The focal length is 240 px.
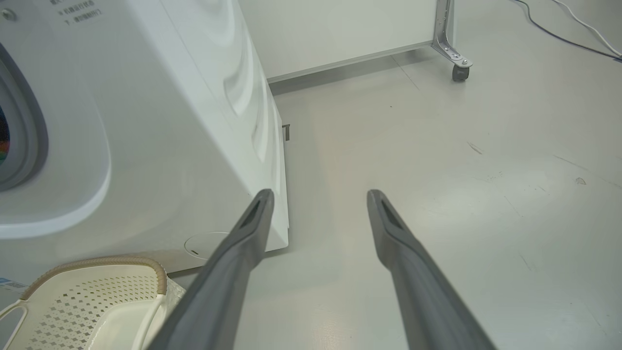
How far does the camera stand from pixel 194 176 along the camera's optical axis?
10.52 inches

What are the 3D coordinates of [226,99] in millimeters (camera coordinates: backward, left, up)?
(-292, 102, 90)

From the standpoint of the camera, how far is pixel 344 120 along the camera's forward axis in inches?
26.81

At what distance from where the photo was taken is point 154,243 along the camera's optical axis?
35.3 centimetres

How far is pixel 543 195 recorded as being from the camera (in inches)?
16.50

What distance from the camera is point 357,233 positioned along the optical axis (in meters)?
0.442

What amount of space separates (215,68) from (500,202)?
51.0 cm

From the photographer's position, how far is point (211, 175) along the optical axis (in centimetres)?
27.0

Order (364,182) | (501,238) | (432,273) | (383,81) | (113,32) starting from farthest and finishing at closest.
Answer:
(383,81) > (364,182) > (501,238) > (113,32) > (432,273)

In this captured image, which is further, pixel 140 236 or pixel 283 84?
pixel 283 84

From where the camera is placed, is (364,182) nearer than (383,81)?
Yes

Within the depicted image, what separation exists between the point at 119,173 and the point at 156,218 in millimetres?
85

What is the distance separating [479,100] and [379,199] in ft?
2.311

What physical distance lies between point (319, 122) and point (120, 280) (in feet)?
1.850

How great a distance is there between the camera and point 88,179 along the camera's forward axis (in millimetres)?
270

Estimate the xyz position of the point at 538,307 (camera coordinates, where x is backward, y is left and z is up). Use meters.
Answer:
(-0.313, -0.314, -0.186)

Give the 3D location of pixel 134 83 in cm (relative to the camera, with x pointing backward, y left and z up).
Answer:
(-18.7, 14.0, 7.1)

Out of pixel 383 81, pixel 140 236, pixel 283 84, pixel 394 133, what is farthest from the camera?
pixel 283 84

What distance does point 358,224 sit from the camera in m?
0.455

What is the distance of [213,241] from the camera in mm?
371

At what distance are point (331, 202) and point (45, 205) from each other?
1.440 feet

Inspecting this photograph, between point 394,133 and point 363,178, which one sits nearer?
point 363,178

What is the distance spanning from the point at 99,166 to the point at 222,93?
15.8cm
